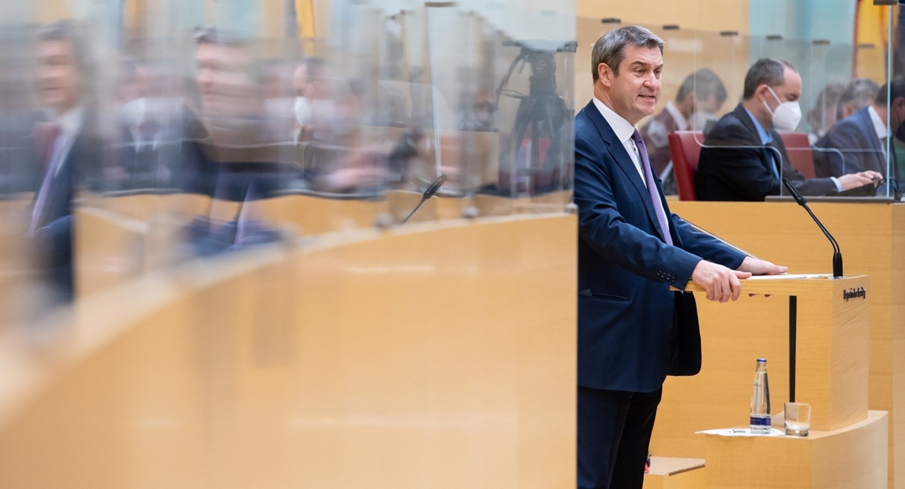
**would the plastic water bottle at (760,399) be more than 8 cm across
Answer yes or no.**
No

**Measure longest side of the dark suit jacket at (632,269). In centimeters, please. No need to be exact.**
72 cm

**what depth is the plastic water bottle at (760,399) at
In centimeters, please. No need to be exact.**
481 cm

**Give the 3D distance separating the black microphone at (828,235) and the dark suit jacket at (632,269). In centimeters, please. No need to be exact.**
68 cm

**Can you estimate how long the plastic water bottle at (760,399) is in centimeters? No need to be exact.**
19 cm

